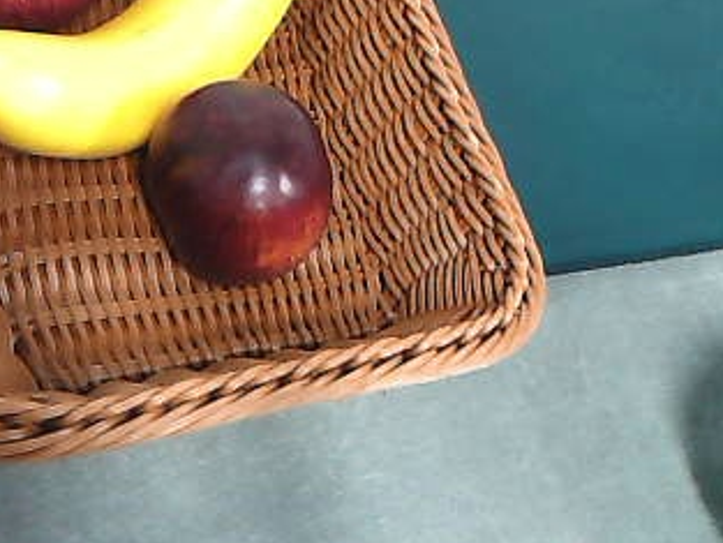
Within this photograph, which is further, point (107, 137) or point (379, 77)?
point (379, 77)

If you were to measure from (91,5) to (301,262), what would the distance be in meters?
0.119

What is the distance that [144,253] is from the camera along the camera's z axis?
370 mm

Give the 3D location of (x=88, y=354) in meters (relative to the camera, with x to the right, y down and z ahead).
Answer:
(-0.087, 0.027, 0.348)

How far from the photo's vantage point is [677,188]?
46.6 cm

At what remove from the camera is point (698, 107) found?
49.6cm

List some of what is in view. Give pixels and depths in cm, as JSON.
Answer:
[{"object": "basket", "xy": [463, 269], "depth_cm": 36.2}, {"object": "counter", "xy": [396, 539], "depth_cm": 35.5}, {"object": "plum", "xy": [236, 183], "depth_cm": 32.5}, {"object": "banana", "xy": [165, 5], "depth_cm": 36.5}]

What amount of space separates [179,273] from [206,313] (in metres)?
0.017

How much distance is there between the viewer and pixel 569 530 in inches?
14.75

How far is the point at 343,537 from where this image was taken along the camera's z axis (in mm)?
351

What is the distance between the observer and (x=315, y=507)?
0.353 meters

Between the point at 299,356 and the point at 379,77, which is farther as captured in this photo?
the point at 379,77

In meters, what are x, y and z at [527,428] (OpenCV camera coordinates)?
(0.063, 0.060, 0.390)

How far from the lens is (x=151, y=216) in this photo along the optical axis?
14.90 inches

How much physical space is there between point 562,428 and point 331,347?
118 millimetres

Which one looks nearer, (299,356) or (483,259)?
(299,356)

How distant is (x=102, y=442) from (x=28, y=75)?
118 millimetres

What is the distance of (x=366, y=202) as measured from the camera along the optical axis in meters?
0.400
